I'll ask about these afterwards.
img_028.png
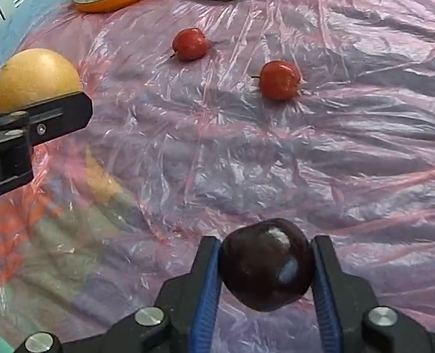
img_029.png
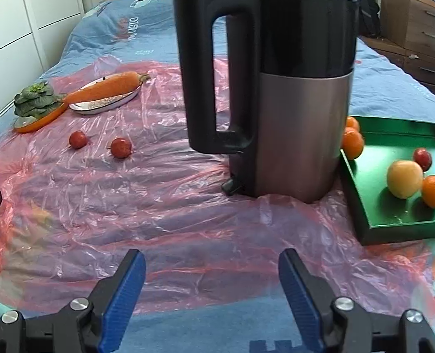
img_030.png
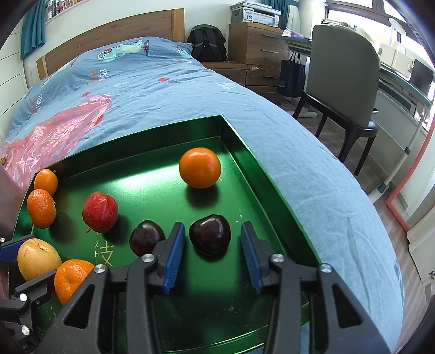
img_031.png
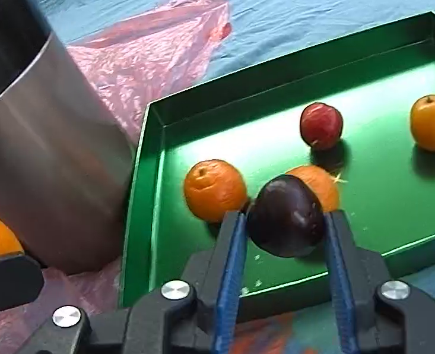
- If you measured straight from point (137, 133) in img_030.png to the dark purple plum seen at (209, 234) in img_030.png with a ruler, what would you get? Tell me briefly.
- They're about 14.6 centimetres apart.
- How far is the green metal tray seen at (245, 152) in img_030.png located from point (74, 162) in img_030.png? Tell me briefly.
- It comes to 21.6 centimetres.
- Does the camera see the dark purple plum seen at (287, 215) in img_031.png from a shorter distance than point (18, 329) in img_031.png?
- yes
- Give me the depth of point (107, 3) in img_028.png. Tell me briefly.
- 46.4 centimetres from the camera.
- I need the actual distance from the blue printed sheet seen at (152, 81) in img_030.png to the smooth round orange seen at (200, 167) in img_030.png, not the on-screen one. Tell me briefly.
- 52.0 centimetres or so.
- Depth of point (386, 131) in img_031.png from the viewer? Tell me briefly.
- Maybe 25.4 centimetres.
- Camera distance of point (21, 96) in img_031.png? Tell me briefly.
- Estimated at 20.1 centimetres.
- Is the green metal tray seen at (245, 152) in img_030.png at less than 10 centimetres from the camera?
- no
